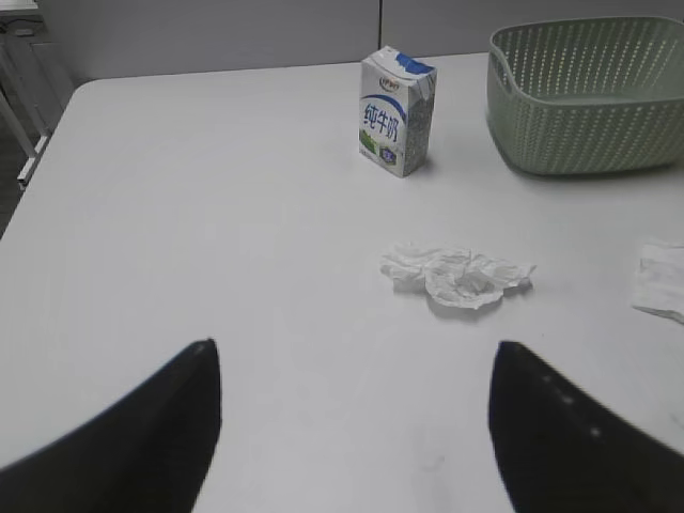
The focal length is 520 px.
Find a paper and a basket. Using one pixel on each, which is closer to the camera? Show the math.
Paper: pixel (462, 278), depth ≈ 42.3 cm
Basket: pixel (585, 93), depth ≈ 61.2 cm
Depths: 42.3 < 61.2
Closer: paper
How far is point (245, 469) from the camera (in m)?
0.341
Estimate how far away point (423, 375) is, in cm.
38.3
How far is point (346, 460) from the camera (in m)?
0.344
